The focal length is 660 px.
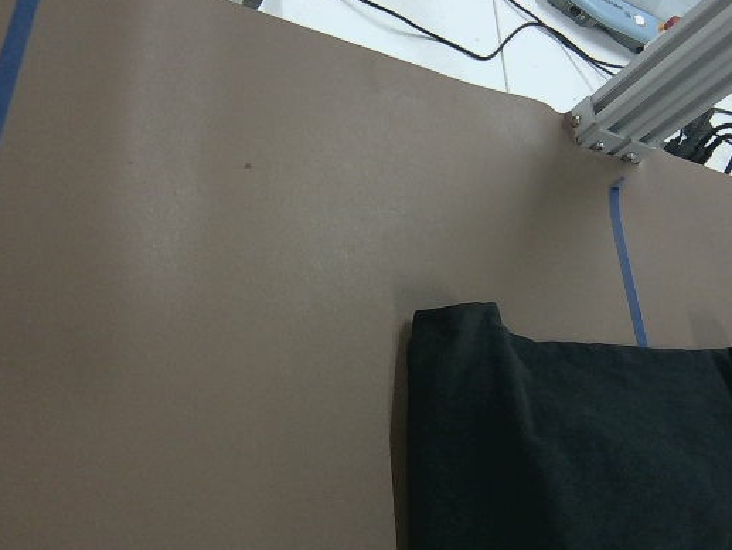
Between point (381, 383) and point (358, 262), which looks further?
point (358, 262)

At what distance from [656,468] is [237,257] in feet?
0.904

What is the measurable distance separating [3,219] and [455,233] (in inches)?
9.54

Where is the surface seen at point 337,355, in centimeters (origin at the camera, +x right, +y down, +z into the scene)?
(-1.4, 4.1, 33.9)

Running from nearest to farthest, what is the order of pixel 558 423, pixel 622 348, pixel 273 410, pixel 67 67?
pixel 273 410 → pixel 67 67 → pixel 558 423 → pixel 622 348

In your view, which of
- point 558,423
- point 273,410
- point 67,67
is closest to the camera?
point 273,410

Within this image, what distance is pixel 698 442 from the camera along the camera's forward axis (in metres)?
0.421

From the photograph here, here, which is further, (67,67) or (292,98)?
(292,98)

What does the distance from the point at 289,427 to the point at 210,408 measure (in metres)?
0.038

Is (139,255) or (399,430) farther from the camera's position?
(399,430)

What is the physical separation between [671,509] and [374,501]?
191 millimetres

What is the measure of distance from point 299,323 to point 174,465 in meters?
0.090

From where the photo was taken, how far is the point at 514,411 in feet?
1.107

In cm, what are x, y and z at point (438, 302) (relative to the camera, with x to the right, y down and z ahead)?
(4.2, 1.6, 38.1)

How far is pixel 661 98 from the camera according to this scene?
44.4cm

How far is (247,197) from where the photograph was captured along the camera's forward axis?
35.1 centimetres

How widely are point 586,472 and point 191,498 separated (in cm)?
21.4

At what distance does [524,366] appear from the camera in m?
0.382

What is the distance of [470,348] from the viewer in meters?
0.350

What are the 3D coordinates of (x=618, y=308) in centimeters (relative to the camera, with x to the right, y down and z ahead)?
(17.2, 2.3, 44.5)

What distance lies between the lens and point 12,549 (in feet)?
0.816

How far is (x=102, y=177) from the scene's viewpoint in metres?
0.321

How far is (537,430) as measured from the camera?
35.4 cm
